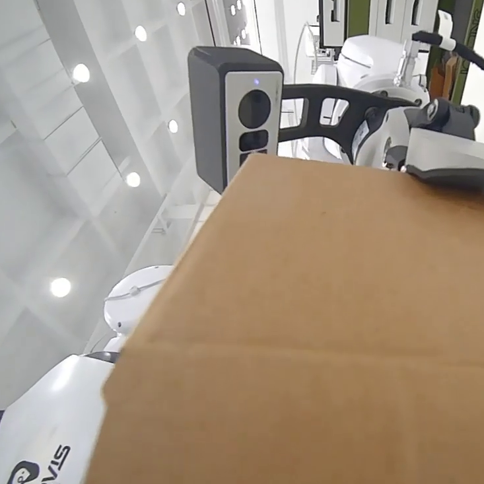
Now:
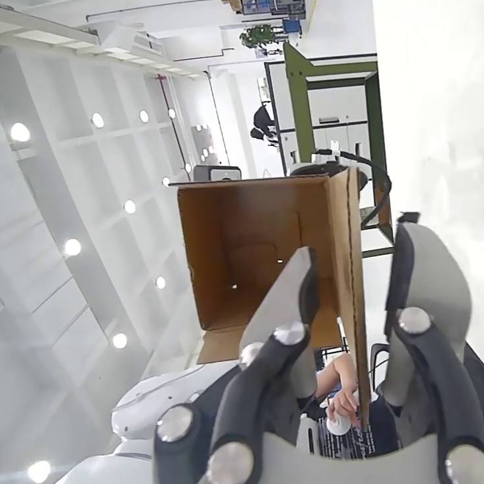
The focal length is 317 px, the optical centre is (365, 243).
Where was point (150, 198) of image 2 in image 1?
[163, 26]
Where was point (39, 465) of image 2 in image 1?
[61, 281]
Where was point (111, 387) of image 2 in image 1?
[127, 223]
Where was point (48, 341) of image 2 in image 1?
[62, 170]
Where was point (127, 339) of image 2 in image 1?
[140, 179]
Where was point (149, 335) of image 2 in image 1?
[162, 178]
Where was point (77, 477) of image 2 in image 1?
[61, 383]
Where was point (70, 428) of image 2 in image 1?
[89, 255]
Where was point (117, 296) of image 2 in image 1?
[130, 134]
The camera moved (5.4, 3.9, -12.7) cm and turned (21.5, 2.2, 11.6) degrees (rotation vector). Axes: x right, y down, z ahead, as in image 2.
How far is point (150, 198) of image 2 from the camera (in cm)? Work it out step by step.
In image 1: (163, 26)
Lens distortion: too large to triangulate
Estimated depth ~ 525.3 cm
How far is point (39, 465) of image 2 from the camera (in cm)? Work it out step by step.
In image 1: (61, 281)
Lens distortion: too large to triangulate
Estimated depth ~ 301.3 cm
